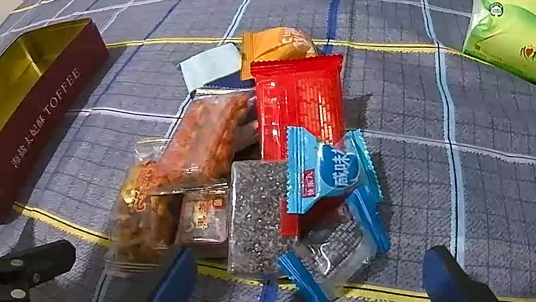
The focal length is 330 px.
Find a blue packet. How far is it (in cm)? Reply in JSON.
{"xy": [321, 170], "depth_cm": 16.1}
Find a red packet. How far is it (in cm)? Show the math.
Pixel: (298, 93)
Edge pixels: (258, 111), (342, 104)
Apparent size = sqrt((342 - 258)^2 + (111 - 104)^2) = 84 px
True size: about 5.3 cm
Distance from the camera = focal length * true size / apparent size = 330 * 5.3 / 84 = 20.8 cm
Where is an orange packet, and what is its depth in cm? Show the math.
Pixel: (280, 42)
Edge pixels: (241, 57), (307, 34)
Apparent size = sqrt((307 - 241)^2 + (57 - 34)^2) = 70 px
True size: about 5.5 cm
Distance from the camera = focal length * true size / apparent size = 330 * 5.5 / 70 = 25.9 cm
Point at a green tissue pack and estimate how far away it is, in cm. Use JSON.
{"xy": [518, 32], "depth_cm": 23.5}
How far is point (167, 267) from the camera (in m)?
0.09
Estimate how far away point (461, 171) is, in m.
0.20
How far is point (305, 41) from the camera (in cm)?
25.0
